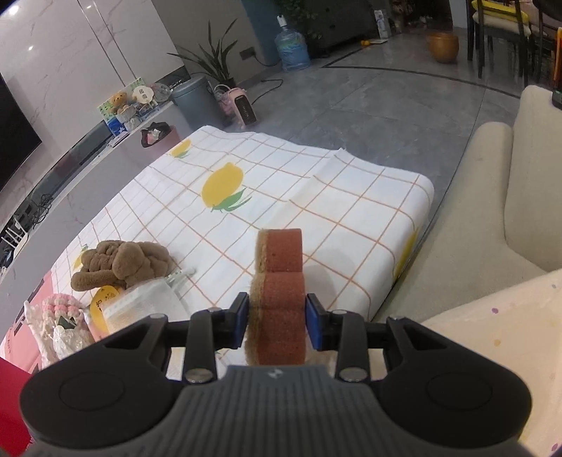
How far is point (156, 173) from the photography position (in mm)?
545

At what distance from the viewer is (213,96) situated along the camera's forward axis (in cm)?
153.3

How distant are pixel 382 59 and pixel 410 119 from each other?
4.200 ft

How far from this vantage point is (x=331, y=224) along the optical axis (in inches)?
11.74

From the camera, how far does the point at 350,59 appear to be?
2034 millimetres

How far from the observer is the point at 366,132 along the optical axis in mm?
1177

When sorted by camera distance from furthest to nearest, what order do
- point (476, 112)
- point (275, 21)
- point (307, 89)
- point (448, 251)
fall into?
point (275, 21)
point (307, 89)
point (476, 112)
point (448, 251)

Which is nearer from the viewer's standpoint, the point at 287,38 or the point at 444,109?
the point at 444,109

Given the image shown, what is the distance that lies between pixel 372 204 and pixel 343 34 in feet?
9.850

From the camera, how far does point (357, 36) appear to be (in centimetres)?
236.5

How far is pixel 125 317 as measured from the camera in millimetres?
243

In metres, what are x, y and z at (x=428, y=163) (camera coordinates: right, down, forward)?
(0.624, -0.300, 0.928)

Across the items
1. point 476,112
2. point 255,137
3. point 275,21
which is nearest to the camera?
point 255,137

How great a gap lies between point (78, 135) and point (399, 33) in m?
3.972

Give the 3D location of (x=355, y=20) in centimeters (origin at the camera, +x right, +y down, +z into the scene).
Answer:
(93.0, -255.4, 223.7)

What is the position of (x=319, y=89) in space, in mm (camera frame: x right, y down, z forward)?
(307, -1057, 1676)

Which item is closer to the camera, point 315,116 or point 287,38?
point 315,116

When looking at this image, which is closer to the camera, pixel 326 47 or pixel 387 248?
pixel 387 248

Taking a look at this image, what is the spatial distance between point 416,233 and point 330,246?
0.341 ft

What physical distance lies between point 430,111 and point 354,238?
135.6 centimetres

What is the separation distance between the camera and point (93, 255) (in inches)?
11.62

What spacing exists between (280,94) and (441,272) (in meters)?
1.936

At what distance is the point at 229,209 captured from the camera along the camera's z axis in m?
0.374
